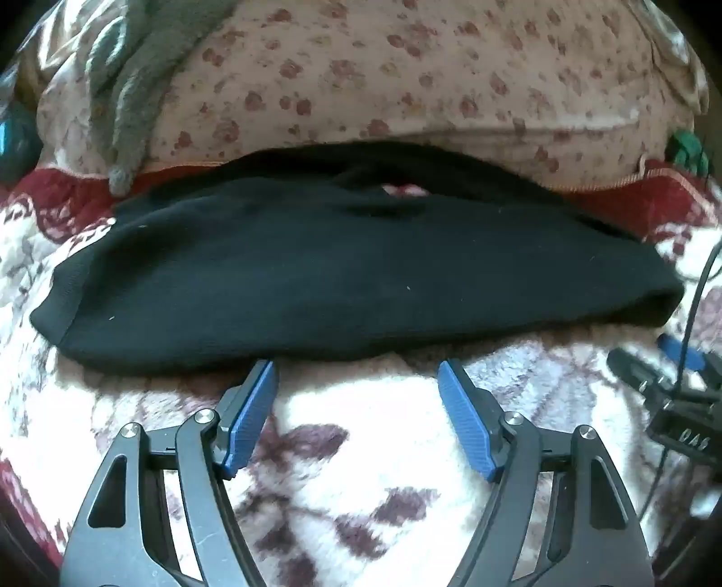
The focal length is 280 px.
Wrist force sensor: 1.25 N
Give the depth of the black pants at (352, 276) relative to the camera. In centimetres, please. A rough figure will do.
14
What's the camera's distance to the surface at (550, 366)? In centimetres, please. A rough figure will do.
11
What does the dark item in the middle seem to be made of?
Soft fabric
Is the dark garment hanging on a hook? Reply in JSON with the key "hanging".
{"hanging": false}
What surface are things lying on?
They are lying on a soft, floral-patterned blanket.
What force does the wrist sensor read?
1.25 N
